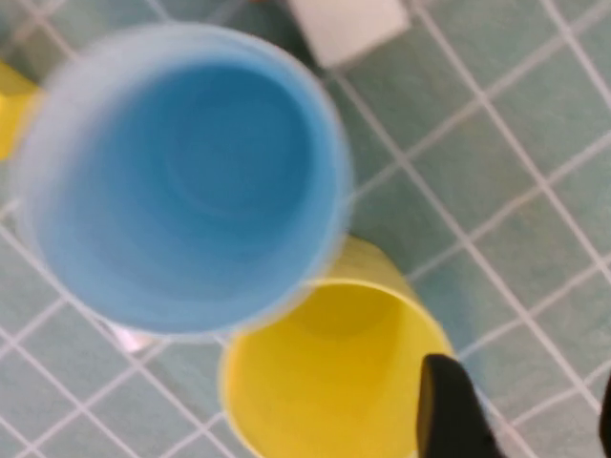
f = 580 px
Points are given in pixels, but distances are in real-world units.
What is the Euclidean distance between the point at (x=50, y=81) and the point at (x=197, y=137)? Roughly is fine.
About 7 centimetres.
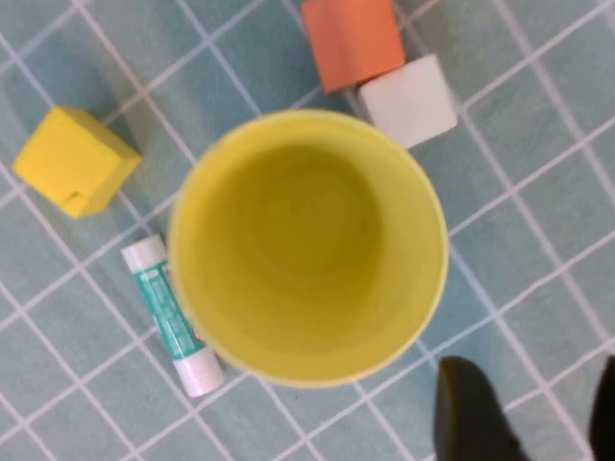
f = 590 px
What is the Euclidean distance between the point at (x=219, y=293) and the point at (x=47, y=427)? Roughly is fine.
About 17 centimetres.
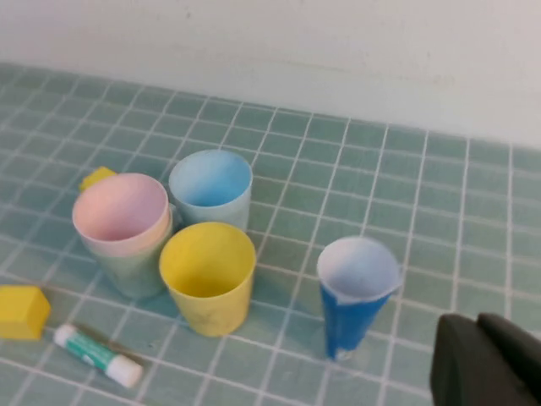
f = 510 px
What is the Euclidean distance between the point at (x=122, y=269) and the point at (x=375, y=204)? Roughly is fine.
About 27 centimetres.
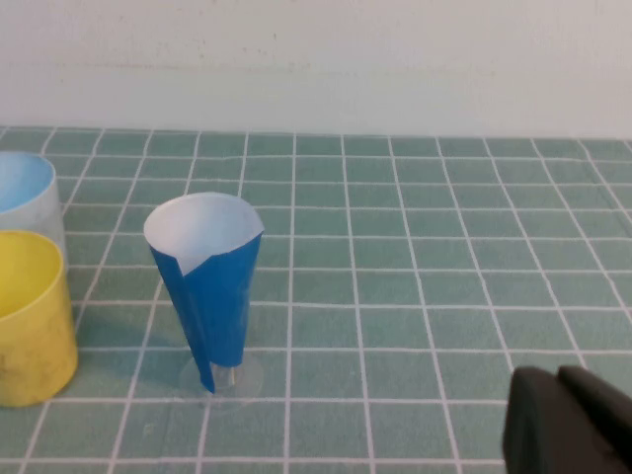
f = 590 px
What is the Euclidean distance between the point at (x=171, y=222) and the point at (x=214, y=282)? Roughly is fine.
About 4 centimetres.
